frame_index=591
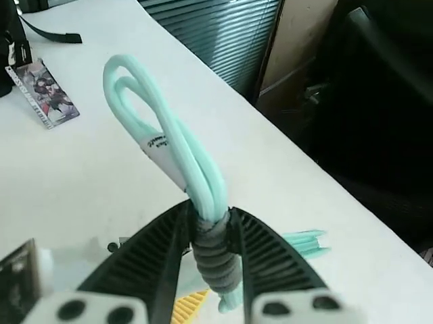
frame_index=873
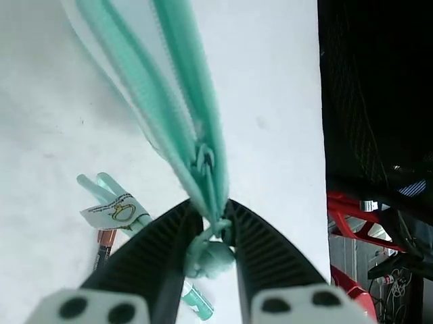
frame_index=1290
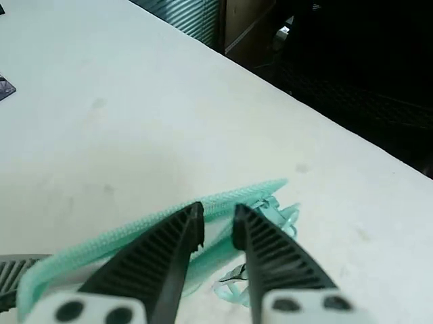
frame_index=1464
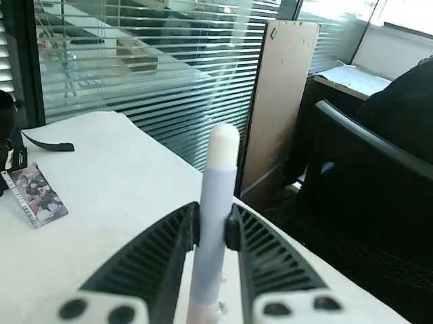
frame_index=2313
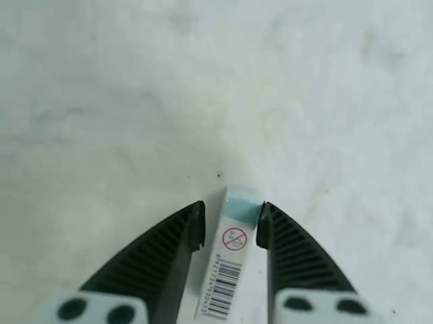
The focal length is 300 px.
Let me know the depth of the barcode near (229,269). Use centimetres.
13.3 cm.

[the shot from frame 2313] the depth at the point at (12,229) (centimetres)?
16.1 cm.

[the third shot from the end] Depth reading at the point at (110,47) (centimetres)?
48.5 cm.

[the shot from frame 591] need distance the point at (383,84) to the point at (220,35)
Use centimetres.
69.5 cm.

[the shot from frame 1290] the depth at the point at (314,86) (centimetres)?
66.2 cm.

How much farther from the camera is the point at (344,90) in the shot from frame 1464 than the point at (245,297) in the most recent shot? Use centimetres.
139.0 cm.

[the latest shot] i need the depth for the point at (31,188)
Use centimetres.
15.9 cm.

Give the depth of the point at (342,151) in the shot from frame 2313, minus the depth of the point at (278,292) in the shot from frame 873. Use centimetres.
7.1 cm.

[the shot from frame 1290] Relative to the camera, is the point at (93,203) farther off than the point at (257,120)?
No.

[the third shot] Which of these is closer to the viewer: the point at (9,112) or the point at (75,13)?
The point at (9,112).

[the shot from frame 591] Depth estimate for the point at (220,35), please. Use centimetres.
108.6 cm.

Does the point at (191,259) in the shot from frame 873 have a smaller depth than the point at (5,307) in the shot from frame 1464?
Yes.

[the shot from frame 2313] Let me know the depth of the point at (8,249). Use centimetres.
16.3 cm.

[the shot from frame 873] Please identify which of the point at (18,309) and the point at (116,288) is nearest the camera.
The point at (116,288).

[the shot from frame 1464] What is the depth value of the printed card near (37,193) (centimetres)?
46.2 cm.

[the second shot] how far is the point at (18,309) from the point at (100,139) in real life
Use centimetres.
16.8 cm.

